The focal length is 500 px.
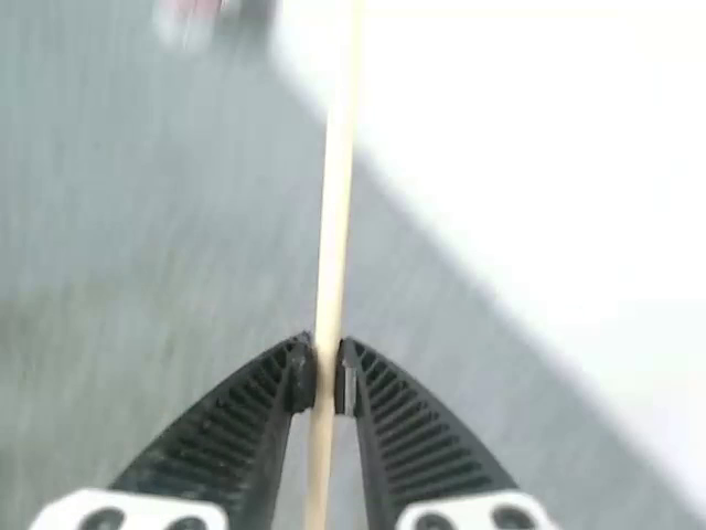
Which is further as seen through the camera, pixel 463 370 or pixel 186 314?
pixel 463 370

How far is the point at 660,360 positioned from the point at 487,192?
205 millimetres

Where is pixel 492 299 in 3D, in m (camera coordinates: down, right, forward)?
(0.035, 0.131, 0.508)

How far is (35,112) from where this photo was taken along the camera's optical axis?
43.0 centimetres

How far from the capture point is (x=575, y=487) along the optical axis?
423 mm

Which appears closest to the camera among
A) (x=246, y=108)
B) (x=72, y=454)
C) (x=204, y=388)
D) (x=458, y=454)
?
(x=458, y=454)

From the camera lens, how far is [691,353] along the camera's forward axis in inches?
15.93

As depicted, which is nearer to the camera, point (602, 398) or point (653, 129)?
point (653, 129)

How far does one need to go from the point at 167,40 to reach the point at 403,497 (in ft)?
1.937

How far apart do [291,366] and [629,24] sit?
0.364 m

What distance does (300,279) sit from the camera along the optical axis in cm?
44.0

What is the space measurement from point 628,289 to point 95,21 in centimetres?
58.0

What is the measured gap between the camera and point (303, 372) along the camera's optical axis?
11.5 centimetres

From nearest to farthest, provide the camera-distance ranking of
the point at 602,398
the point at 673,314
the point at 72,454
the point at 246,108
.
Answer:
the point at 72,454, the point at 673,314, the point at 602,398, the point at 246,108

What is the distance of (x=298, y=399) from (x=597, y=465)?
42.6cm

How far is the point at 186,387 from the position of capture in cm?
35.0

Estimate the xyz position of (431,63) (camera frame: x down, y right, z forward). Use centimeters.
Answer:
(-18.4, 6.2, 45.4)

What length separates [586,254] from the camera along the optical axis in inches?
16.88

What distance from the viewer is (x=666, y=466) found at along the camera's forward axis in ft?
1.484

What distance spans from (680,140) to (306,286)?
307 mm

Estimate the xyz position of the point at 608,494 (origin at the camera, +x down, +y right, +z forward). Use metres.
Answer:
(0.198, 0.212, 0.432)

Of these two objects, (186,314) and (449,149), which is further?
(449,149)

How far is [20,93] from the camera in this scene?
43.4cm
